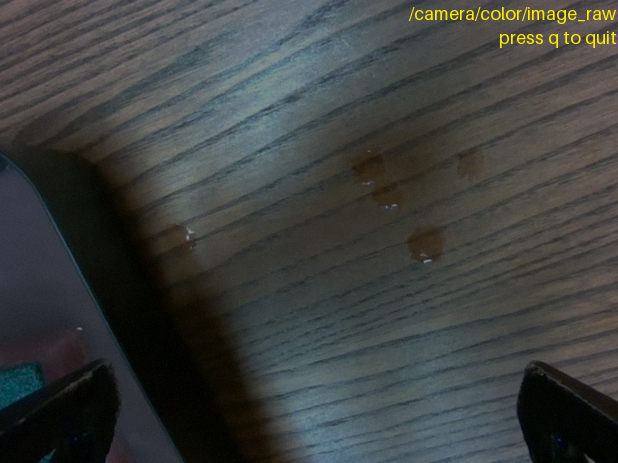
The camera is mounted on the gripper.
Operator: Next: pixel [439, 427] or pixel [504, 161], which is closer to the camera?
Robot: Pixel [504, 161].
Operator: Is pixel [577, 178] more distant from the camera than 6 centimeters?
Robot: Yes.
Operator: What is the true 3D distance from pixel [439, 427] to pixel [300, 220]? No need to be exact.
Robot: 10 centimeters.
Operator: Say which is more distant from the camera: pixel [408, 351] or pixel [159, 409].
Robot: Pixel [408, 351].
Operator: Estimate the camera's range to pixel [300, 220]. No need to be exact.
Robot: 15 centimeters.
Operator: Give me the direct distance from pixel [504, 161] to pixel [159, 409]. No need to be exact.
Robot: 14 centimeters.
